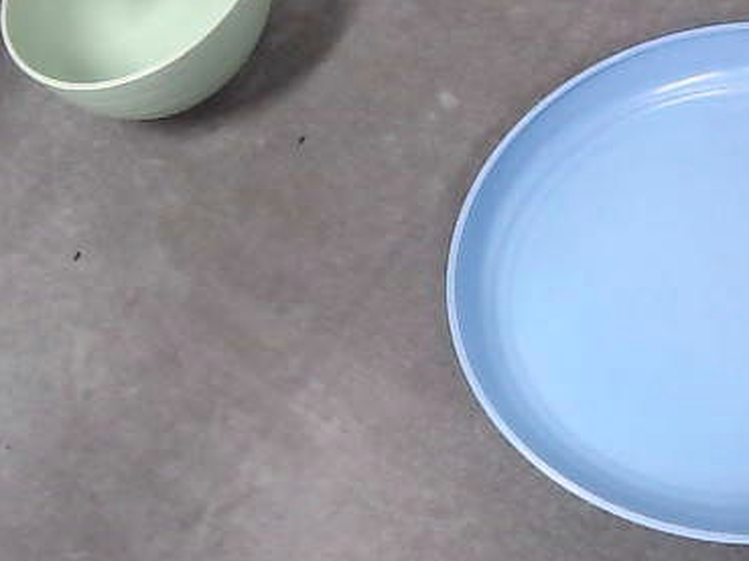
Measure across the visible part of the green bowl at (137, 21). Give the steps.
Physical span: about 13.1 cm
Edges: (1, 23), (264, 23)
Span in the image = 264 - 1 = 263 px
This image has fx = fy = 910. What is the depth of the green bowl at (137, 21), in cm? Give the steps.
Distance = focal length * physical span / span in the image = 910 * 13.1 / 263 = 45.3 cm
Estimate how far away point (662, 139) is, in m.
0.372
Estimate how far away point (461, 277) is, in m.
0.361
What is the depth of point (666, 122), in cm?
37.5
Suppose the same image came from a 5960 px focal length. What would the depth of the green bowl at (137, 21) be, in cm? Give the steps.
Distance = focal length * physical span / span in the image = 5960 * 13.1 / 263 = 296.9 cm
